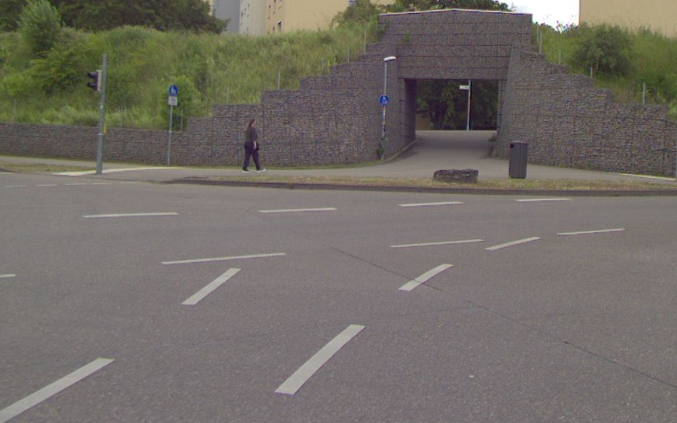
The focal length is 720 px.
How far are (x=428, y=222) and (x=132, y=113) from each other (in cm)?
2161

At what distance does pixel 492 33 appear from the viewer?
104ft

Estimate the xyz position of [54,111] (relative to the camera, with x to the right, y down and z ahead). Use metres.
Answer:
(-12.34, -4.19, 30.65)

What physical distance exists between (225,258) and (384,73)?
23861mm

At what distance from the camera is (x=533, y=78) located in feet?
89.8

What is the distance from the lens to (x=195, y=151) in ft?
86.8

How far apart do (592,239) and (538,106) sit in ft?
59.9

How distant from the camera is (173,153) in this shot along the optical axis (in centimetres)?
2674

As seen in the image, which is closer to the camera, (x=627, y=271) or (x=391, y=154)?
(x=627, y=271)

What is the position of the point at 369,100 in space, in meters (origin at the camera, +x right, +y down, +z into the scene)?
(1.28, -4.34, 28.88)

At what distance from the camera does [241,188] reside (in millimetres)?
15260

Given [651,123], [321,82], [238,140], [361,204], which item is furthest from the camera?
[321,82]

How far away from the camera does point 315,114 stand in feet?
87.9

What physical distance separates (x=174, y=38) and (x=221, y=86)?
7860 millimetres

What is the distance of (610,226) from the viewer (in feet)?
36.6

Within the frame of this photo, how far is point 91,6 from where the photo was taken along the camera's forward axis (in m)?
48.0

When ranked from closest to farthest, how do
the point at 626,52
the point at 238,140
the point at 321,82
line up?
the point at 238,140 < the point at 321,82 < the point at 626,52

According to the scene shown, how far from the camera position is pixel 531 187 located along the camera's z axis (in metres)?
16.8

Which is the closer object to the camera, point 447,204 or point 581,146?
point 447,204

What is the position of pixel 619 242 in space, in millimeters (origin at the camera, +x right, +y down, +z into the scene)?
(3632, 364, 9467)

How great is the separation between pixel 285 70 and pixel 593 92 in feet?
40.9

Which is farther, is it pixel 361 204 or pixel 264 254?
pixel 361 204

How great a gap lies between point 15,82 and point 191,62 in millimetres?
9049
